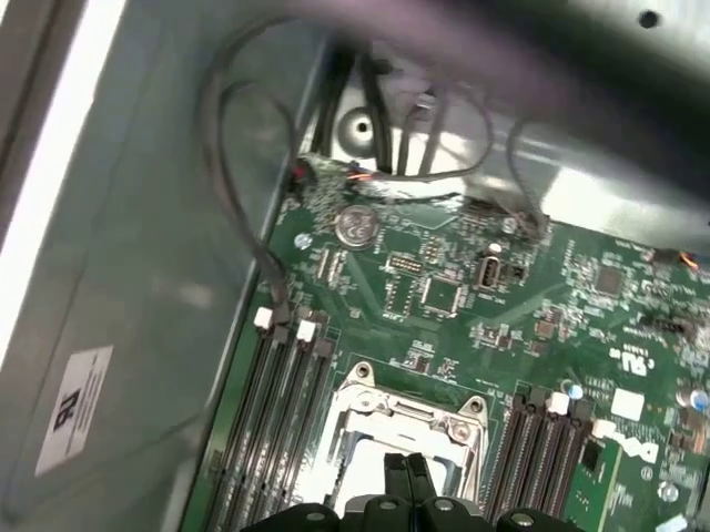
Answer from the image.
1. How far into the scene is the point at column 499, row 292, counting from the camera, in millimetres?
It's roughly 211 mm from the lens.
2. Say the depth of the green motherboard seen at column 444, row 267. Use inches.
I'd say 8.4 in.
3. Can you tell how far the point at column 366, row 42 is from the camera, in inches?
9.3 in, roughly.
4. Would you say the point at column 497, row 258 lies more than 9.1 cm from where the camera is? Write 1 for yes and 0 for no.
1
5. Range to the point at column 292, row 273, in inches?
I'd say 8.6 in.
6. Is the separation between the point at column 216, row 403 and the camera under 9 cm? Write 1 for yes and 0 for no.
0
